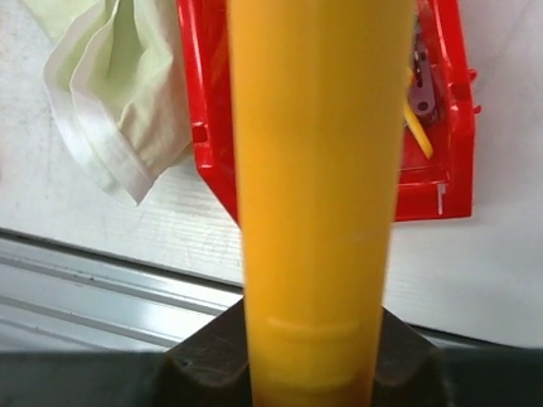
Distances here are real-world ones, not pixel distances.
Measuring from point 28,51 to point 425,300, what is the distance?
0.302 metres

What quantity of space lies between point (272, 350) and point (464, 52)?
0.168 meters

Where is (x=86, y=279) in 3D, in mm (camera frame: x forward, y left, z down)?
(348, 126, 52)

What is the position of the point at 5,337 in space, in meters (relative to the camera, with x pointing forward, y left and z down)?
(0.373, 0.192, 0.097)

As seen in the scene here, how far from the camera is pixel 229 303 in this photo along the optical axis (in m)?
0.318

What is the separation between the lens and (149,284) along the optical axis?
33.4 centimetres

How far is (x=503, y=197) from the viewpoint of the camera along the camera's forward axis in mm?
261

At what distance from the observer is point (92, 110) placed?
0.252 m

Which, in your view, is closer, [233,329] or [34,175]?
[233,329]

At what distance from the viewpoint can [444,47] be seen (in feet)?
0.624

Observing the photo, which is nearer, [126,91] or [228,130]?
[228,130]

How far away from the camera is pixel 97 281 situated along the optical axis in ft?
1.134

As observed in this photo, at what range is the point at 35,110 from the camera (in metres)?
0.343

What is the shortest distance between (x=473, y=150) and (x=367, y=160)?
6.62 inches

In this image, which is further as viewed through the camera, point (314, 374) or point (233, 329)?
point (233, 329)

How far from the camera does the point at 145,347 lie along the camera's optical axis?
0.340 m

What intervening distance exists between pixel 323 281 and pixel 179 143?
0.228m

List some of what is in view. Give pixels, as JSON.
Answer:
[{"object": "yellow hanger", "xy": [314, 129]}]
